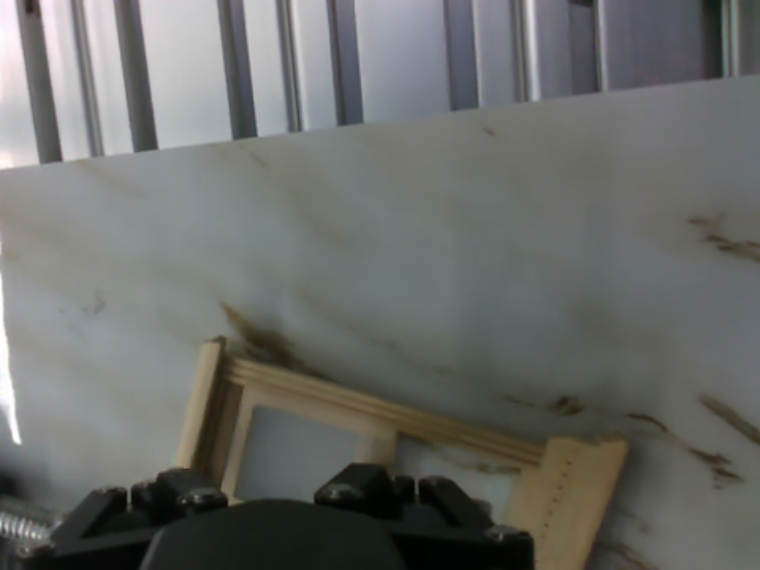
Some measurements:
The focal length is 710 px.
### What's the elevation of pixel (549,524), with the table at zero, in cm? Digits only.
1.8

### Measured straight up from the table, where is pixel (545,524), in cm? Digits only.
1.7

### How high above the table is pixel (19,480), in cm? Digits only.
0.0

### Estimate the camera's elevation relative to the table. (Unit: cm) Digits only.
26.1

